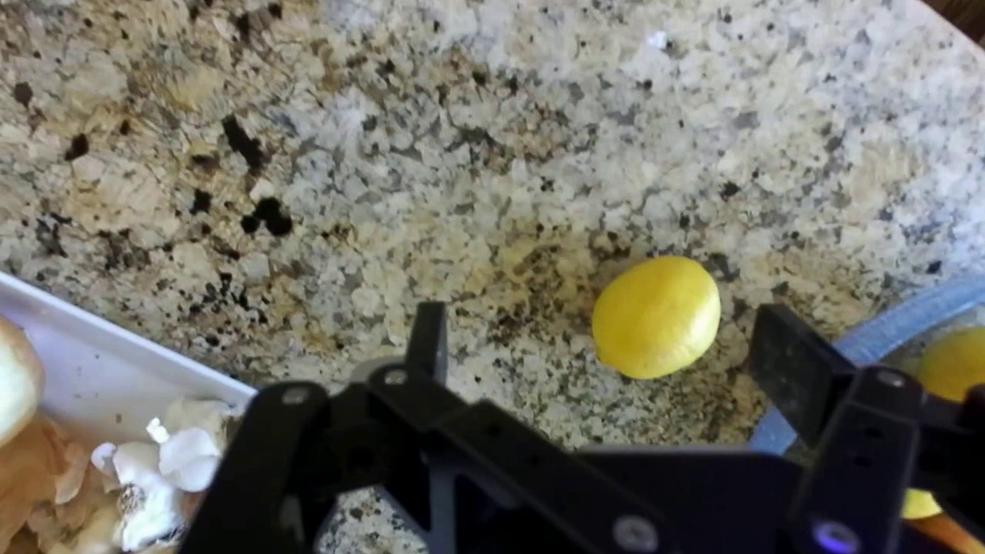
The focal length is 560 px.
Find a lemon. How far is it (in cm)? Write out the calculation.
Location: (658, 306)
Endpoints: (596, 344), (717, 290)
Apparent size = √((717 - 596)² + (344 - 290)²) = 133 px
Physical size ≈ 6.6 cm
Distance = focal length · physical size / apparent size = 560 · 6.6 / 133 = 27.8 cm
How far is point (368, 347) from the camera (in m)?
0.337
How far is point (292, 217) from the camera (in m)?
0.314
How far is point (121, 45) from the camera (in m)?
0.288
